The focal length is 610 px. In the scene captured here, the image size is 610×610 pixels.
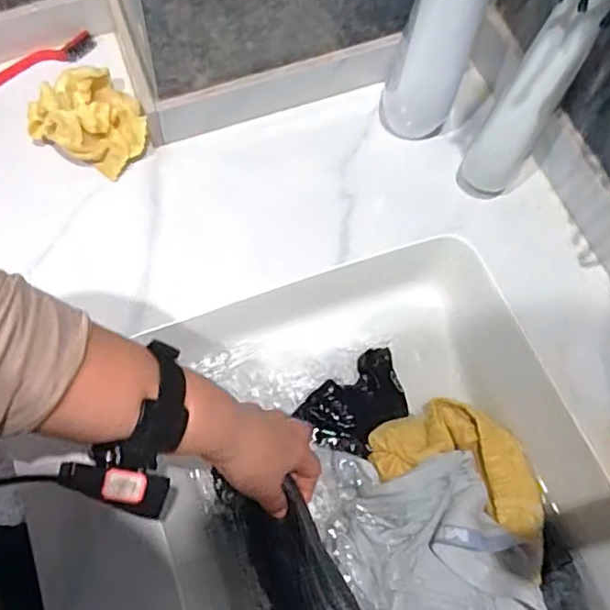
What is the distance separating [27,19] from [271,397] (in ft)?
1.47

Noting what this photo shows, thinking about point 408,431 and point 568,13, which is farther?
point 408,431

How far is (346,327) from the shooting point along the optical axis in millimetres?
606

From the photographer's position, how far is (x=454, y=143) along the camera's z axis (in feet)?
2.05

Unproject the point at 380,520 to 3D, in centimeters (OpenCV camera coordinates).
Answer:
(6.4, 18.9, 53.2)

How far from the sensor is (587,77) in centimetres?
54.7

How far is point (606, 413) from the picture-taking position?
530 millimetres

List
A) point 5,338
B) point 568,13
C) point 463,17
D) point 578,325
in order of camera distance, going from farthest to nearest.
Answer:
1. point 578,325
2. point 463,17
3. point 568,13
4. point 5,338

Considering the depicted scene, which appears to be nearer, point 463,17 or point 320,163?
point 463,17

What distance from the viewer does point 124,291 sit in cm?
52.4

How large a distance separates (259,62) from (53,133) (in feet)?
0.66

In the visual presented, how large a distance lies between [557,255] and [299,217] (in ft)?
0.76

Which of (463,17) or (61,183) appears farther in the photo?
(61,183)

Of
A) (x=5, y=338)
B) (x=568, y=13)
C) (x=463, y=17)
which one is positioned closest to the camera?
(x=5, y=338)

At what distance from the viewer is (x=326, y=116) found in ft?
2.04

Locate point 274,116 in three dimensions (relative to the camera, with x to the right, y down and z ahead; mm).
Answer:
(-33, -187, 618)

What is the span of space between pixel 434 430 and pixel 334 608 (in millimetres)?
178

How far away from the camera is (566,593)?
51.4cm

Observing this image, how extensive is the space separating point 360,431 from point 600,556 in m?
0.22

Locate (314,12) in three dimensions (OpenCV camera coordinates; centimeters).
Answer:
(0.5, -25.5, 55.2)

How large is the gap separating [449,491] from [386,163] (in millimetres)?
308

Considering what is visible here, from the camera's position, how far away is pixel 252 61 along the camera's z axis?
1.866 ft

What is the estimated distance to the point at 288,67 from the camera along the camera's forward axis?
0.59 m
